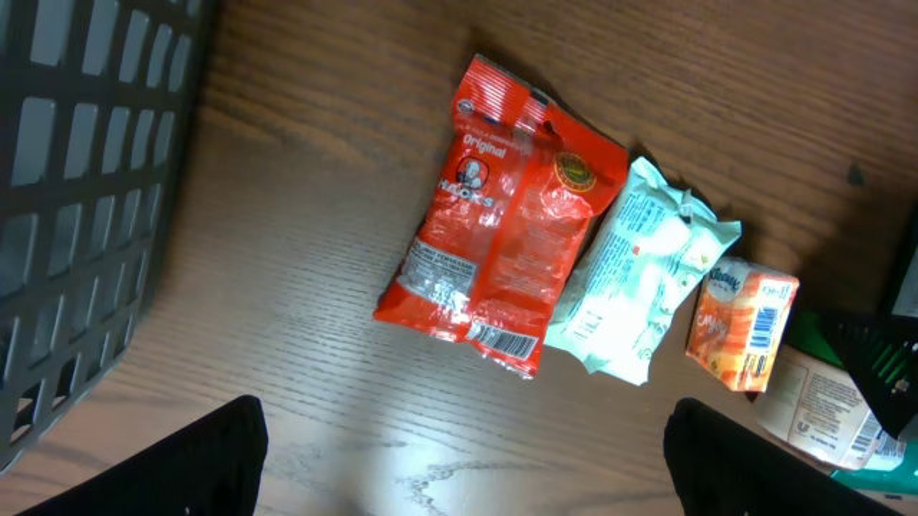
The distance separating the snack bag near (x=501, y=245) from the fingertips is 179 millimeters.
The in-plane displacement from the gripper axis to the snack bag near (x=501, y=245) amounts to 23 millimeters right and 39 millimeters down.
